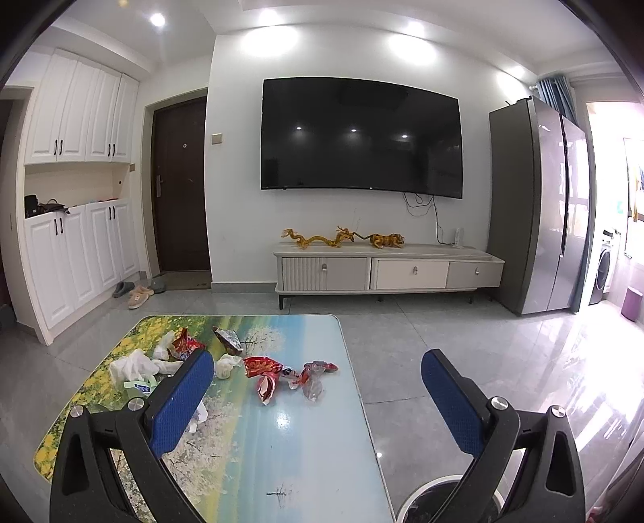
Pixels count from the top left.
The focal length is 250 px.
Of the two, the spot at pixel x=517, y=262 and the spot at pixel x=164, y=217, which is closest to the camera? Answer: The spot at pixel x=517, y=262.
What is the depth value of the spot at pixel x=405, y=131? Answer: 152 cm.
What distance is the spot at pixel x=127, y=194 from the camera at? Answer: 200 cm.
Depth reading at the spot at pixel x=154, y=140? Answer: 202 cm.
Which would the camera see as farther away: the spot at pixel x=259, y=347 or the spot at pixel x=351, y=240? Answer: The spot at pixel x=351, y=240.
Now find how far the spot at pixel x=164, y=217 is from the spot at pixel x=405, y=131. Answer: 255 cm.
